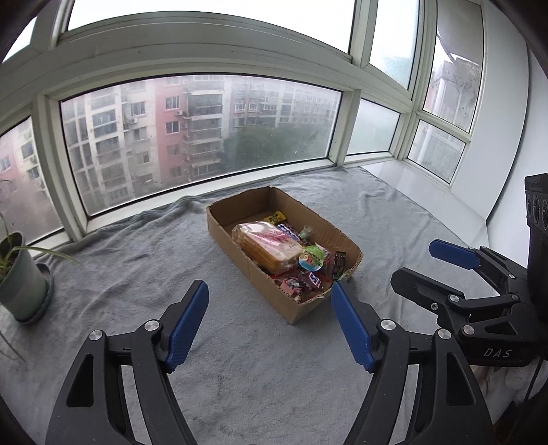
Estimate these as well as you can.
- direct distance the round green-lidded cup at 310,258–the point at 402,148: 124.1 cm
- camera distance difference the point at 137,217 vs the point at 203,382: 20.2 cm
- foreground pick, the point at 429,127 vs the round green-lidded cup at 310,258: the round green-lidded cup at 310,258
